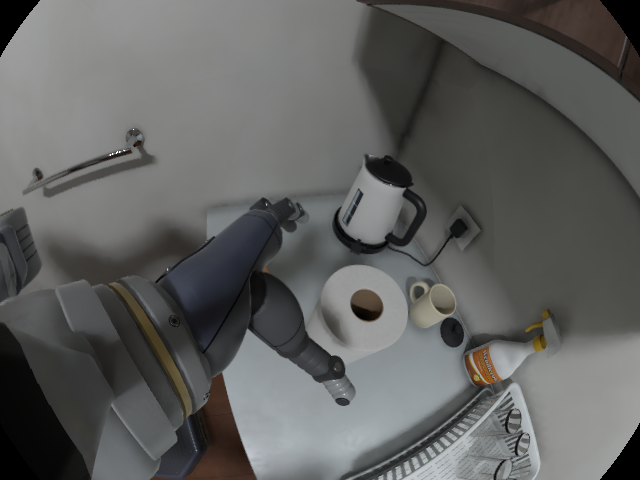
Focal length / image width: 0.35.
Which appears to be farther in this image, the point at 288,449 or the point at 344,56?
the point at 344,56

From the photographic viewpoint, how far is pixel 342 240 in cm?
59.1

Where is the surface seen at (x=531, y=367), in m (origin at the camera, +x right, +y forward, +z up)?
(0.486, 0.280, -0.293)

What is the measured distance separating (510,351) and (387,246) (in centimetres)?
43.2

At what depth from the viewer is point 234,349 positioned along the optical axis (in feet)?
0.251

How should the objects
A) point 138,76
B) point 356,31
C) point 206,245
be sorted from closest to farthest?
point 206,245
point 138,76
point 356,31

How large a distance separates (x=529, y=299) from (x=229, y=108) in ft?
2.527

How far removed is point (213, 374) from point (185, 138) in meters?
0.518

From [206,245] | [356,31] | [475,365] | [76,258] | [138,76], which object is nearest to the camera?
[206,245]

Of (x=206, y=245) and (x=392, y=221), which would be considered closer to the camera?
(x=206, y=245)

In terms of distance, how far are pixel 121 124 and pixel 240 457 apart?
147.0 centimetres

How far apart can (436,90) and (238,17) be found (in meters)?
0.508

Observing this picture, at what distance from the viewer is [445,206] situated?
526 mm

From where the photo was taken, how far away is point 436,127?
1.607ft

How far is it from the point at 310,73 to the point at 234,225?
0.451 m

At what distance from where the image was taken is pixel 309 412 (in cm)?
33.0

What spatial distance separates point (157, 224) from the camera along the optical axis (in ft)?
1.828

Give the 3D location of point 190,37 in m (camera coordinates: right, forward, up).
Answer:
(-0.242, 0.239, 0.379)

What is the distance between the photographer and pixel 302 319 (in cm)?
11.2

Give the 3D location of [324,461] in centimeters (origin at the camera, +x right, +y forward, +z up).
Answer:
(0.8, 26.7, -41.3)

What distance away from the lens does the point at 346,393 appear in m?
0.120

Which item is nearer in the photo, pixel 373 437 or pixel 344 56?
pixel 373 437

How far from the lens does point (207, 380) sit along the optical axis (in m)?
0.061
